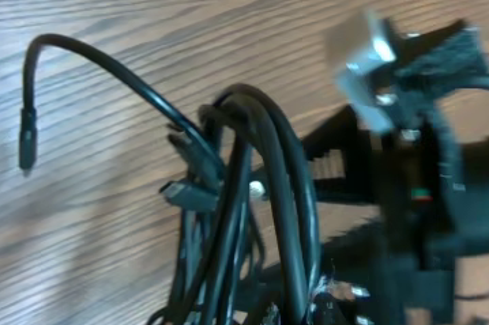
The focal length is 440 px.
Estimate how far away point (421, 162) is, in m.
0.20
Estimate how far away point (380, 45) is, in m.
0.16
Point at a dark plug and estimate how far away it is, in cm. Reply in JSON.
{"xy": [25, 121], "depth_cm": 28.9}
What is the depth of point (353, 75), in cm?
16.4
